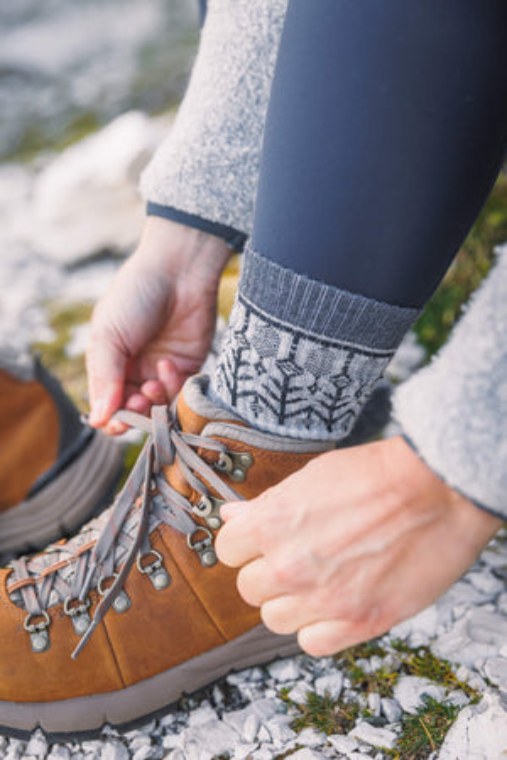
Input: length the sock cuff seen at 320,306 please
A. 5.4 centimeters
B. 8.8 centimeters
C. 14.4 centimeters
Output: B
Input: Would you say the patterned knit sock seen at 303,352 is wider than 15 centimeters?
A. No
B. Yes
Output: A
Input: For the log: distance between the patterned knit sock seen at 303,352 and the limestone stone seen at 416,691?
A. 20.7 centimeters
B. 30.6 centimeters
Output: A
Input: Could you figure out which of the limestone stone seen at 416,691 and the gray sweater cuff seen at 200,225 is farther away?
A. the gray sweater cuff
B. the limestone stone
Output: A
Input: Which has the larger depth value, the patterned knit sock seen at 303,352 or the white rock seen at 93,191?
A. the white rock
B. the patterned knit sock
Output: A
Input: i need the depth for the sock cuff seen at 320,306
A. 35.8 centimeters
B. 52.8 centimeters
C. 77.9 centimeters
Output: B
